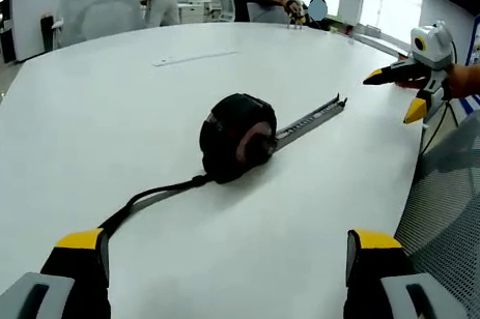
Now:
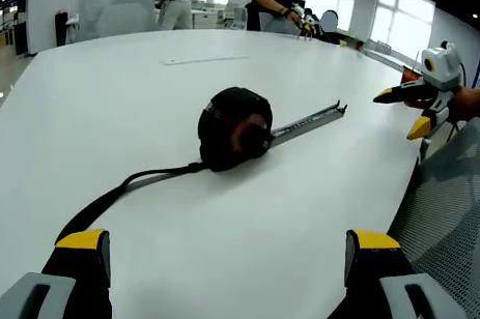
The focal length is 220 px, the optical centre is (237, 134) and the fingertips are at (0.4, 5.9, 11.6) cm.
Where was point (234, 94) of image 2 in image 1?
[237, 103]
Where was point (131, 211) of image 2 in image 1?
[138, 232]
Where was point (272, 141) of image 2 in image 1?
[276, 145]
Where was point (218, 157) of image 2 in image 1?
[223, 170]
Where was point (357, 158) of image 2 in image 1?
[361, 155]
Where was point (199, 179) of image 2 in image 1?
[204, 194]
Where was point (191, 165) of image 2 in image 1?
[195, 178]
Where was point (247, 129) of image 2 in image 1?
[252, 138]
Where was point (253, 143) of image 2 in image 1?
[258, 152]
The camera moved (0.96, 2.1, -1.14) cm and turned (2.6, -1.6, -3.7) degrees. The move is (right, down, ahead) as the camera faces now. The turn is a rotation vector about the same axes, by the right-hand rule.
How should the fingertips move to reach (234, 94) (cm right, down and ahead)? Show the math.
Match in image 1: (237, 103)
Lens distortion: small
Without the rotation = (237, 103) rotated by (-2.6, 1.6, 3.7) degrees = (245, 113)
Parallax in y = 113 − 94 = 19 px
Pixels from centre = 113 − 134 = -21 px
Depth = (focal length × move down − pixels from centre × move ahead) / parallax = (220 × 2.1 − (-21) × (-1.14)) / 19 = (462 − 23.94) / 19 = 438.06 / 19 = 23.1 cm
Right of the camera = (x − centre x) × depth / focal length = (234 − 237) × 23.1 / 220 = -0.3 cm
Down from the camera = (y − centre y) × depth / focal length = (94 − 134) × 23.1 / 220 = -4.2 cm
From the fingertips = (right, down, depth) − fingertips = (-0.3, -4.2, 23.1) − (0.4, 5.9, 11.6) = (-0.7, -10.1, 11.5) cm
Between the fingers? no
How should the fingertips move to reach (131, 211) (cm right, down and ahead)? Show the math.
Match in image 1: (138, 232)
Lens distortion: too large to triangulate
Estimated depth ≈ 18.2 cm
Right of the camera ≈ -10.1 cm
Down from the camera ≈ 7.4 cm
From the fingertips = (right, down, depth) − fingertips = (-10.1, 7.4, 18.2) − (0.4, 5.9, 11.6) = (-10.5, 1.5, 6.6) cm
Between the fingers? no
